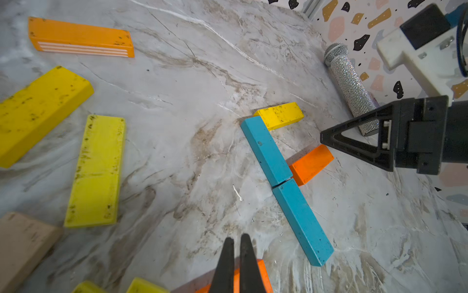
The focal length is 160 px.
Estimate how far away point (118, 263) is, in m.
0.125
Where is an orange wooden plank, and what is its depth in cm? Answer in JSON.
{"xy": [306, 168], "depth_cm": 22.5}
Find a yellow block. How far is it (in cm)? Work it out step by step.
Location: (93, 203)
Opposite edges: (89, 226), (101, 116)
Apparent size = sqrt((101 - 89)^2 + (226 - 116)^2) = 111 px
Physical size: about 8.7 cm
Distance from the camera = focal length * physical size / apparent size = 160 * 8.7 / 111 = 12.5 cm
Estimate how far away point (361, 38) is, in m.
0.484
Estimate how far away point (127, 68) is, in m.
0.195
